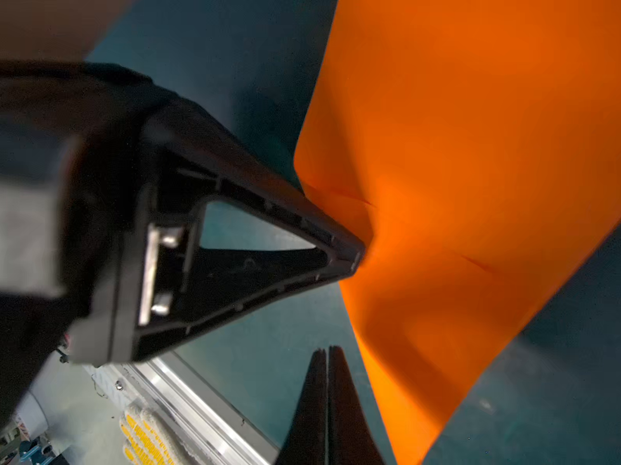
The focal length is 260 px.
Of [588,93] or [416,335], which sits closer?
[588,93]

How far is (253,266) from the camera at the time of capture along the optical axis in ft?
0.338

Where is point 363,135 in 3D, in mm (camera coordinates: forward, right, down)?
(96, 20, -35)

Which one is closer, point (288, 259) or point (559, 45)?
point (559, 45)

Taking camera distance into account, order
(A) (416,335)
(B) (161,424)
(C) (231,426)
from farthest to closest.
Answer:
1. (B) (161,424)
2. (C) (231,426)
3. (A) (416,335)

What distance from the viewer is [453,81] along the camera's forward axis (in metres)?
0.077

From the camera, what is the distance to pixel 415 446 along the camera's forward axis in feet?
0.388

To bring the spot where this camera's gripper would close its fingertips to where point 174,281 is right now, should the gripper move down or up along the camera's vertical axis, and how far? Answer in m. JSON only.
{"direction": "up", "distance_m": 0.032}

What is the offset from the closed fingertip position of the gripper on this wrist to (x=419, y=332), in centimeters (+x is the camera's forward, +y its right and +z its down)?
(1.1, 4.3, -0.6)

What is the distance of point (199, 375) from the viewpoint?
8.42 inches

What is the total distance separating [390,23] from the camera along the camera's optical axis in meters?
0.080

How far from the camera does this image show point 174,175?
0.064 meters

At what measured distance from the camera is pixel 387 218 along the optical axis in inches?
3.96

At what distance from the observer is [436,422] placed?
11.1 cm

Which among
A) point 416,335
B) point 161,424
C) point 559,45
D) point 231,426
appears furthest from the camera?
point 161,424

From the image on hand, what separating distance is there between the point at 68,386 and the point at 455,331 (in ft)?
1.718

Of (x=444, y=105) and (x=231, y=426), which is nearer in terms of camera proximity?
(x=444, y=105)

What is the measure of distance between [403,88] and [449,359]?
0.323 feet

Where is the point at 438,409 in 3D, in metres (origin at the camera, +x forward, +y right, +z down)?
(0.110, 0.053, 0.068)

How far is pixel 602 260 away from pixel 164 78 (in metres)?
0.194

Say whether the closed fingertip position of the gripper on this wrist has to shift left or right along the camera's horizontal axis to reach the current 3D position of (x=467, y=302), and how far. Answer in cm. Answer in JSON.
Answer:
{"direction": "right", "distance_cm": 5.5}

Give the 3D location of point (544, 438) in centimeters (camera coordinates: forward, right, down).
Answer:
(9.8, 8.7, 7.2)

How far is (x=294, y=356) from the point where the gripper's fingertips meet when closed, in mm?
60

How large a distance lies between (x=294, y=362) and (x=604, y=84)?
16.3 cm

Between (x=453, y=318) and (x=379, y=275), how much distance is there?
3.1 centimetres

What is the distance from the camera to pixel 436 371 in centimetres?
10.9

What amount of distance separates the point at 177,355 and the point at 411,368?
7.48 inches
